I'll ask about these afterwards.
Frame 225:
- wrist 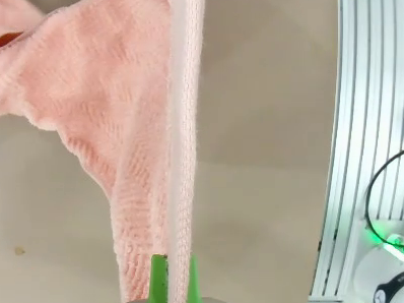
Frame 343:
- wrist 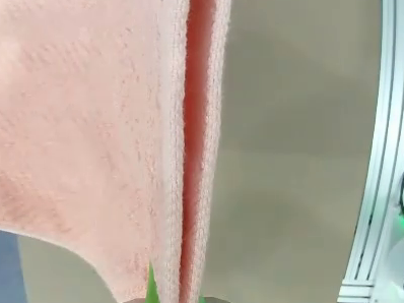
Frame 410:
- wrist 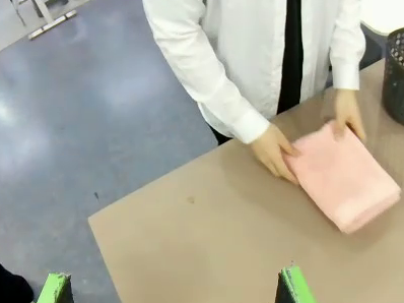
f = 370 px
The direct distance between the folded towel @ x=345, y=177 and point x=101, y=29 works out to 258 centimeters.
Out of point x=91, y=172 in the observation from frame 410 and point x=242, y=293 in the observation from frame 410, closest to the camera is point x=242, y=293 in the observation from frame 410.
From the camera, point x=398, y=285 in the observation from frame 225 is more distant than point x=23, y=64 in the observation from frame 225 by 13 centimeters.
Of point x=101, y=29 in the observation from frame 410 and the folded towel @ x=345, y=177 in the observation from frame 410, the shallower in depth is the folded towel @ x=345, y=177 in the observation from frame 410.
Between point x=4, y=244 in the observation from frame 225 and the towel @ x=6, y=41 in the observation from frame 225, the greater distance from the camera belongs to point x=4, y=244 in the observation from frame 225.
